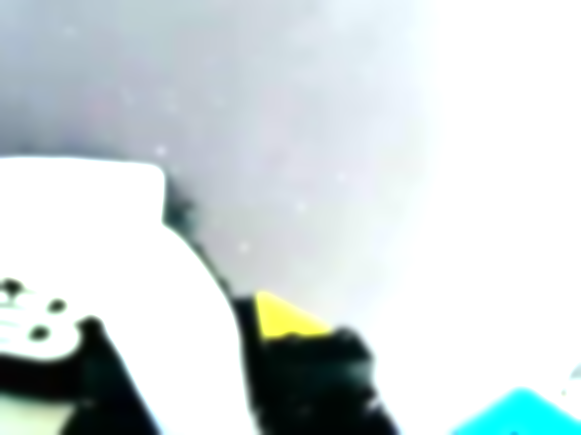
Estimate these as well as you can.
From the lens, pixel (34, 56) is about 112 millimeters away.
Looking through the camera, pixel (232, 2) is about 138 millimeters away.
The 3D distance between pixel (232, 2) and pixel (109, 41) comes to 55 millimeters.
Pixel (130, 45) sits 127 millimeters from the camera.
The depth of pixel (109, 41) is 123 millimeters.
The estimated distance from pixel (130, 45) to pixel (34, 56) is 41 millimeters.
